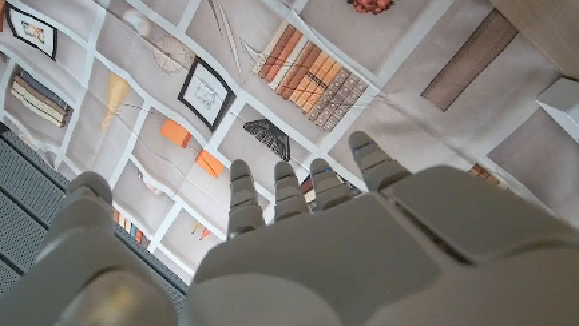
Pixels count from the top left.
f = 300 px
Query: I need to know which of the spot at x=104, y=174 and the spot at x=522, y=173 is farther from the camera.
Result: The spot at x=104, y=174
Query: How far does the printed bookshelf backdrop at pixel x=198, y=71 lie from the point of view of this shot?
Result: 22.3 inches
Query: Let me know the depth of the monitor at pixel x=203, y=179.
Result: Can't see any monitor
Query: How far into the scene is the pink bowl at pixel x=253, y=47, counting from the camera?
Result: No pink bowl in this image
